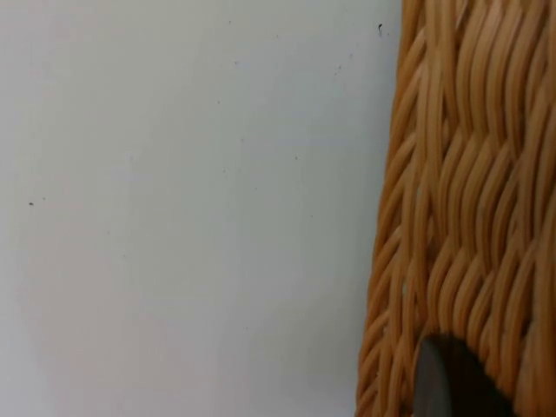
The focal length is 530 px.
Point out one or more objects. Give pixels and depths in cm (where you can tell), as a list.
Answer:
- wicker weave [469, 199]
- white desk [190, 208]: 22.6 cm

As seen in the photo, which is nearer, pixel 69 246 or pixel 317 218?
pixel 69 246

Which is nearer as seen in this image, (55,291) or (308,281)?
(55,291)

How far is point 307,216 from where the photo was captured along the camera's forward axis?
10.21 inches

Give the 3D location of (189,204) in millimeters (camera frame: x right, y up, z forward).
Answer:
(-39, 6, 225)

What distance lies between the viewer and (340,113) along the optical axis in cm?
25.9

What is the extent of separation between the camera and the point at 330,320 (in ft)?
0.915

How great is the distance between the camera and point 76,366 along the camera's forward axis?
21.1cm

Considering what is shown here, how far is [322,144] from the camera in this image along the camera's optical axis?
257 mm

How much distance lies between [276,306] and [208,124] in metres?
0.094

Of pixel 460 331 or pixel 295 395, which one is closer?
pixel 460 331

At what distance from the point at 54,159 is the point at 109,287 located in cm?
5.4

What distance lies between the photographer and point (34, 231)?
194mm

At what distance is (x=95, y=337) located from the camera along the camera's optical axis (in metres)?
0.213

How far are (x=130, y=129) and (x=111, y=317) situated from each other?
75 mm

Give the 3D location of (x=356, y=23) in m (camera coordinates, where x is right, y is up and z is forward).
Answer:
(0.035, 0.091, 0.249)

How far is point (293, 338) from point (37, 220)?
13.3cm

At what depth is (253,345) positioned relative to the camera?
255 mm
